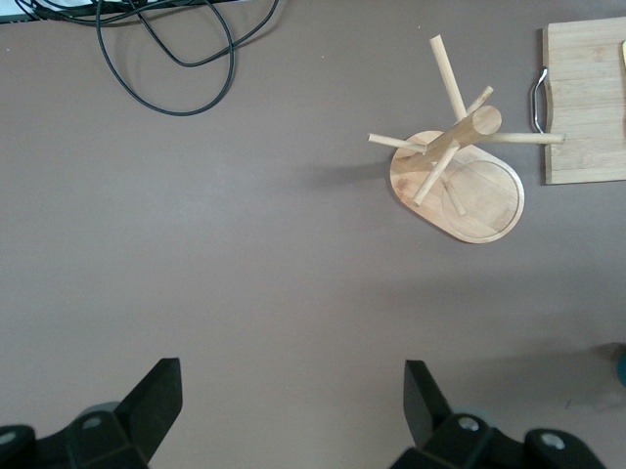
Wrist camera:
<question>What's the camera's distance to the board at (x=587, y=98) in centimetres? A rough figure will do.</question>
<answer>57</answer>
<question>Estimate the distance between the camera and the rack at (x=460, y=176). I need it in centimetres. A rough figure will do.</question>
<answer>59</answer>
<question>Need depth of the spot at pixel (x=366, y=165) from the camera. I need it in centimetres. A rough figure will do.</question>
<answer>60</answer>
<question>How far is the spot at pixel (x=306, y=295) from me, looking through this camera in centimetres? A rough figure will do.</question>
<answer>62</answer>
